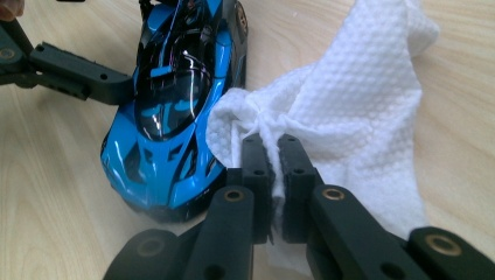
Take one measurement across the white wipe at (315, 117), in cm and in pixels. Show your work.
Real size ≈ 7.4 cm
Edge pixels: (209, 115), (414, 119)
Apparent size = sqrt((414 - 209)^2 + (119 - 115)^2) = 205 px
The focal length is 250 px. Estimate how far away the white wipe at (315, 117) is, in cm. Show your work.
Distance = focal length * real size / apparent size = 250 * 7.4 / 205 = 9.0 cm
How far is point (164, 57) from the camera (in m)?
0.12
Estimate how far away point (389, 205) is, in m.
0.08
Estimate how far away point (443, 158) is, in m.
0.10
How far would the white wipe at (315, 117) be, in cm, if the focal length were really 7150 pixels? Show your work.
Distance = focal length * real size / apparent size = 7150 * 7.4 / 205 = 258.1 cm
